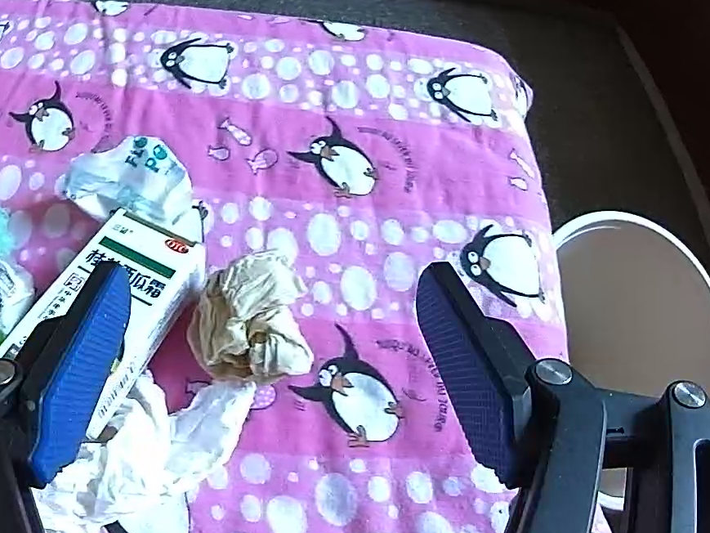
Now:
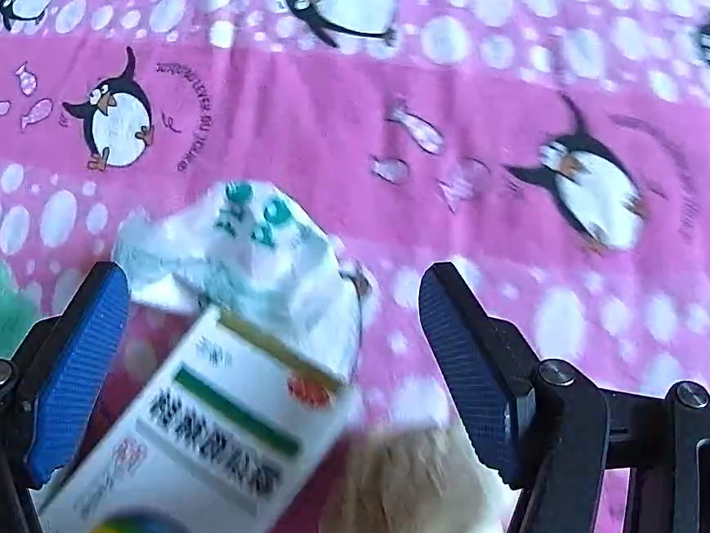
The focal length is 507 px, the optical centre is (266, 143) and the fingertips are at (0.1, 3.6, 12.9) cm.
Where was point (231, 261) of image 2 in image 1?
[132, 181]
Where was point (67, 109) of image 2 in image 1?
[12, 116]
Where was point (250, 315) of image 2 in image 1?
[141, 214]
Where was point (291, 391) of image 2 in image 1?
[167, 246]
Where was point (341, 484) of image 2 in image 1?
[198, 299]
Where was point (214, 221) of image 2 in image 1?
[125, 157]
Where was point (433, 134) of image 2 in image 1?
[245, 135]
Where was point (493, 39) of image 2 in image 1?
[286, 86]
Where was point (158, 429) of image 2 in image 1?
[90, 268]
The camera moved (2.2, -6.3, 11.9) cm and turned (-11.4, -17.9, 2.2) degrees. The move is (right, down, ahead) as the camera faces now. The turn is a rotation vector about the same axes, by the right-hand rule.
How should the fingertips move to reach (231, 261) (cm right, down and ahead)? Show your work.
In image 1: (132, 181)
Lens distortion: small
With the camera's turn undone = (132, 181) rotated by (11.4, 17.9, -2.2) degrees = (293, 81)
Shift in y = 81 - 261 = -180 px
Pixels from centre = 81 - 143 = -62 px
Depth = (focal length · move down - pixels from centre · move ahead) / shift = (507 · (-6.3) - (-62) · 11.9) / (-180) = (-3194.1 - (-737.8)) / (-180) = -2456.3 / (-180) = 13.6 cm
Right of the camera = (x - centre x) · depth / focal length = (231 - 266) · 13.6 / 507 = -0.9 cm
Down from the camera = (y - centre y) · depth / focal length = (261 - 143) · 13.6 / 507 = 3.2 cm
From the fingertips = (right, down, depth) - fingertips = (-0.9, 3.2, 13.6) - (0.1, 3.6, 12.9) = (-1.0, -0.4, 0.7) cm
Between the fingers? maybe
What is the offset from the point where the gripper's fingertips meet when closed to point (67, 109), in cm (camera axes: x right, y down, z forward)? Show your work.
In image 1: (12, 116)
Lens distortion: too large to triangulate
Depth by eye ≈ 22.2 cm
Right of the camera ≈ -9.2 cm
Down from the camera ≈ -1.6 cm
From the fingertips = (right, down, depth) - fingertips = (-9.2, -1.6, 22.2) - (0.1, 3.6, 12.9) = (-9.3, -5.2, 9.3) cm
Between the fingers? no
